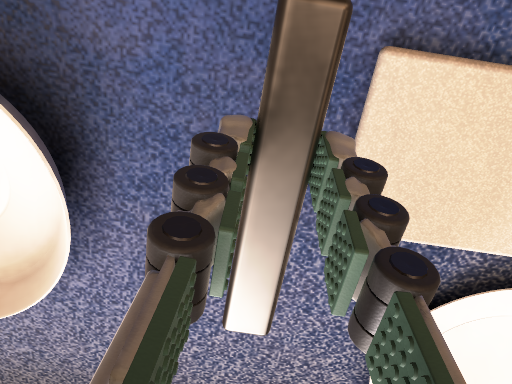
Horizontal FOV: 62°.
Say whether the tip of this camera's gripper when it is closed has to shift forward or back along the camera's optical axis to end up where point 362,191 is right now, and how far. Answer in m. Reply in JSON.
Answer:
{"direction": "back", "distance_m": 0.024}

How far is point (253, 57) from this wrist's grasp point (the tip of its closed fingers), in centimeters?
19.1

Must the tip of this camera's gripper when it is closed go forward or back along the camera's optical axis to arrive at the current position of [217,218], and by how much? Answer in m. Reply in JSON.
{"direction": "back", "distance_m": 0.040}

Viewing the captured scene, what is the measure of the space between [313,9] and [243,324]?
14.1 cm

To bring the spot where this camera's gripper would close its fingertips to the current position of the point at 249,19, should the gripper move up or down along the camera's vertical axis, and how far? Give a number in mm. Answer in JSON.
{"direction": "up", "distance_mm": 116}

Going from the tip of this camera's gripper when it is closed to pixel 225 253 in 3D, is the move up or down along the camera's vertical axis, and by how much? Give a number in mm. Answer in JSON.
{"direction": "down", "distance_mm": 21}

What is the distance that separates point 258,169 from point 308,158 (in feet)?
0.063

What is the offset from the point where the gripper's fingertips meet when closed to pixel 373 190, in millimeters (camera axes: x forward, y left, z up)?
(-16, -27, -6)

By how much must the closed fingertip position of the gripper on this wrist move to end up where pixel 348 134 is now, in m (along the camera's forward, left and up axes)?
(0.194, -0.064, 0.040)

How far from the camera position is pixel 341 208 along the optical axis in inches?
4.80

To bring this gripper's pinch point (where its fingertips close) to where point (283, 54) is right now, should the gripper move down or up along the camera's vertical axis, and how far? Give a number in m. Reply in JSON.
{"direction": "up", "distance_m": 0.039}

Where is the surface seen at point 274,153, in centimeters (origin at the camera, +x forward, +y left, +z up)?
(15.8, -0.7, 1.4)

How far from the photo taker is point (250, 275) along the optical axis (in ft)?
0.619

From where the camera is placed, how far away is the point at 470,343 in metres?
0.447

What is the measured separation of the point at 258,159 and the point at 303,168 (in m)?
0.017

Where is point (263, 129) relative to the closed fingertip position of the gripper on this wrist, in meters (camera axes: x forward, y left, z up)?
(0.005, 0.007, 0.016)

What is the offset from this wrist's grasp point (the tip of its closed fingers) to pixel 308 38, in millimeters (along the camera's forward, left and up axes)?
(-12, -7, 43)

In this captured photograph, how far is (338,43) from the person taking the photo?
0.138m

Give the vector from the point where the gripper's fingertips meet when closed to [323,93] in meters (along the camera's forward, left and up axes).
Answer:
(-0.003, -0.013, 0.027)

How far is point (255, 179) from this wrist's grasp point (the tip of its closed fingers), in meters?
0.018
